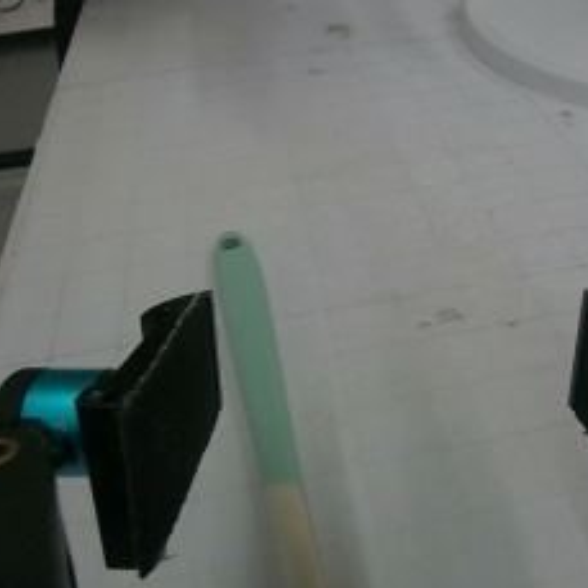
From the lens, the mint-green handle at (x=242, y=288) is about 200 mm away.
